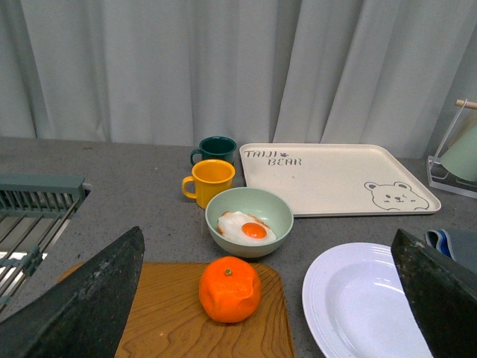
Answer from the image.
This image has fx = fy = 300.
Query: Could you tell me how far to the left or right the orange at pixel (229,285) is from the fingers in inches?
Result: Left: 0.8 inches.
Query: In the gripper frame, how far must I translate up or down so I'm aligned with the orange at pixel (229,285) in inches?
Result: Down: 7.7 inches.
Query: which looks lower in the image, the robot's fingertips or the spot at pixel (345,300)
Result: The spot at pixel (345,300).
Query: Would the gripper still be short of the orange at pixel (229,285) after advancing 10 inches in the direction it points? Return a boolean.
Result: False
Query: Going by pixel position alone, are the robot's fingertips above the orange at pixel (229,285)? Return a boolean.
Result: True.
